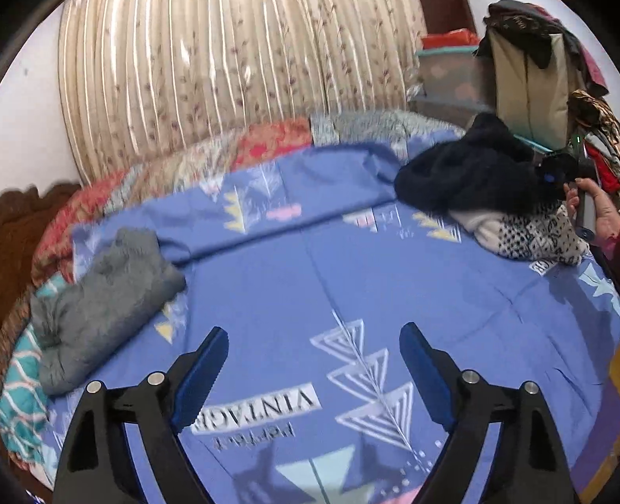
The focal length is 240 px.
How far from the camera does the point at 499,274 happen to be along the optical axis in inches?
12.83

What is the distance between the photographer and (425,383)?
0.249 feet

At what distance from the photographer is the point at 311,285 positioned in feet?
1.36

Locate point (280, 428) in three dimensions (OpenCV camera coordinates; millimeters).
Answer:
(-35, 202, 223)

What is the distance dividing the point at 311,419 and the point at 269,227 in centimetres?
42.0

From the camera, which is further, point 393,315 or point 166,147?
point 166,147

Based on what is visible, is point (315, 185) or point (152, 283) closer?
point (152, 283)

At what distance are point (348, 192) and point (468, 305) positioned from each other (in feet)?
1.28

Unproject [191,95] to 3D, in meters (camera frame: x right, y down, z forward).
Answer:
(-0.600, -0.802, 0.935)

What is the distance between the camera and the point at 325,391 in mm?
259

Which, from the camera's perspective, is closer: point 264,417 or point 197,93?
point 264,417

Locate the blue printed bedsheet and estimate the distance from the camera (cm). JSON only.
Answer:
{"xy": [280, 279], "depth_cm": 43.8}

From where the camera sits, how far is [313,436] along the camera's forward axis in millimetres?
211

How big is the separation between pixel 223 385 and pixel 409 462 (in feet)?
0.82

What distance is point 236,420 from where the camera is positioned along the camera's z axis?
0.23m

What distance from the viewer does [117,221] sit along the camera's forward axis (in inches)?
22.29

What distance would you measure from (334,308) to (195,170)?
1.839ft

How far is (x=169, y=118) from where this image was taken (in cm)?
96.9
